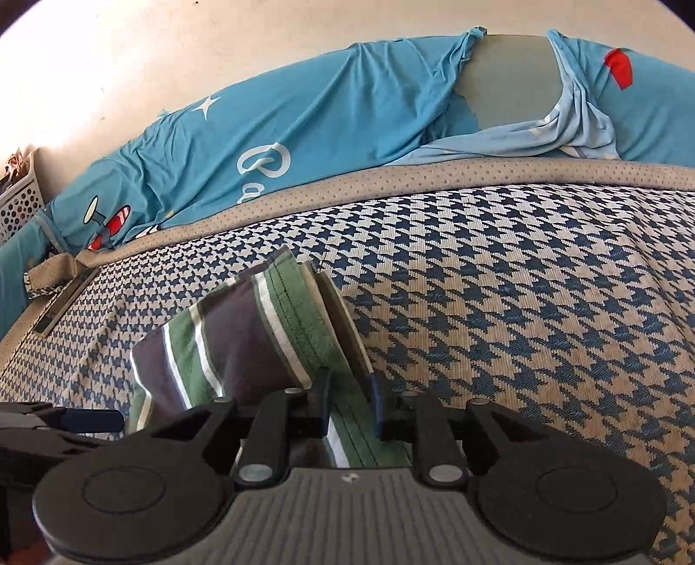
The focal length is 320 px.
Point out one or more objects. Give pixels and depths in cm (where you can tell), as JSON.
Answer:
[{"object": "white perforated basket", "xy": [18, 199]}, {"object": "garment", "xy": [243, 343], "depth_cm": 16.9}]

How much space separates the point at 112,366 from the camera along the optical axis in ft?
0.838

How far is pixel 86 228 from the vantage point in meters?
0.475

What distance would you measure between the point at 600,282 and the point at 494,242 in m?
0.089

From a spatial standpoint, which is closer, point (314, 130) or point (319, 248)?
point (319, 248)

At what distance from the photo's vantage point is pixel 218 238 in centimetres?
37.3

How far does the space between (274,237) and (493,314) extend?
0.229 metres

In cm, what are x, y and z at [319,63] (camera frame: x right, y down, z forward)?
(-3.6, -28.2, 30.6)

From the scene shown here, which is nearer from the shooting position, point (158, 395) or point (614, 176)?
point (158, 395)

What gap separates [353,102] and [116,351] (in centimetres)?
37.1

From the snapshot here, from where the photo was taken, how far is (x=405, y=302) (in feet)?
0.707

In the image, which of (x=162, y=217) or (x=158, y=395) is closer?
(x=158, y=395)

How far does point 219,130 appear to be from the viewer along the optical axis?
356 mm

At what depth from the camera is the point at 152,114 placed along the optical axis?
423 millimetres

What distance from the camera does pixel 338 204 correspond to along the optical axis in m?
0.343

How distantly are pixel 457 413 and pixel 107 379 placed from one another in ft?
1.022

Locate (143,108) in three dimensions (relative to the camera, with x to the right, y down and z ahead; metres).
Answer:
(-0.369, -0.346, 0.415)

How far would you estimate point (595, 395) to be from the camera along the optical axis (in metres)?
0.133
